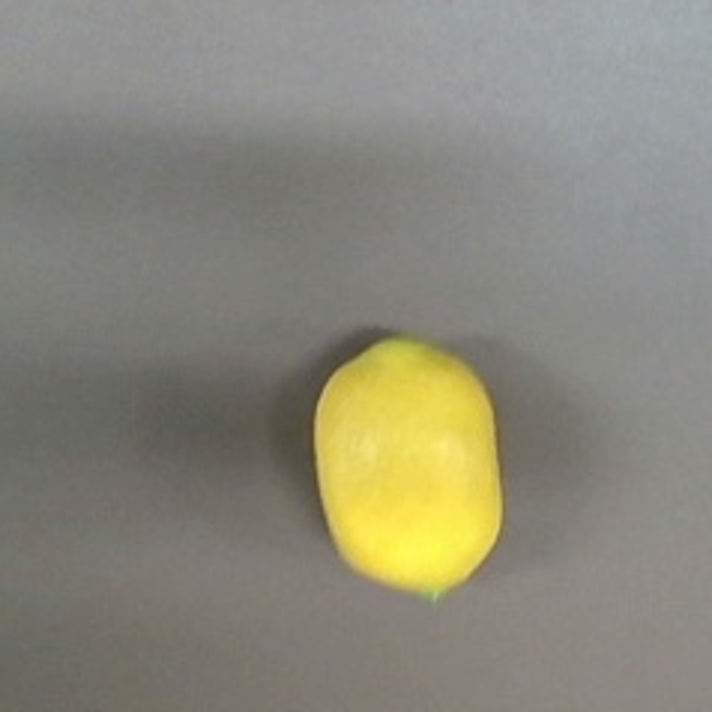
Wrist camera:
**In the real world, how long is the yellow lemon? Round it.**
It's 3in long.

**To grasp the yellow lemon, what opening width is needed? Round it.**
Approximately 2in.

**I'd like the distance from the camera to the yellow lemon. Round it.**
It's about 14in away.

